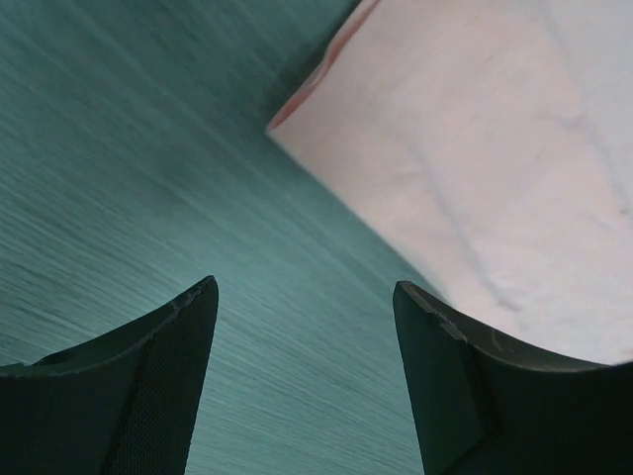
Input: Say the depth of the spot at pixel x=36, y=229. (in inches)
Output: About 6.3 inches from the camera.
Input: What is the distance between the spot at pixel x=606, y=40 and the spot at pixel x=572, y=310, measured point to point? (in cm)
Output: Estimated: 20.0 centimeters.
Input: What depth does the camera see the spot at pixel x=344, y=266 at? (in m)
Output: The depth is 0.220 meters.
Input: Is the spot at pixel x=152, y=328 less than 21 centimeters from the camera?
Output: Yes
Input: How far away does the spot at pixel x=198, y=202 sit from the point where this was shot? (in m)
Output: Roughly 0.178 meters from the viewpoint.
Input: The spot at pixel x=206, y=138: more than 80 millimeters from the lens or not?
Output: Yes
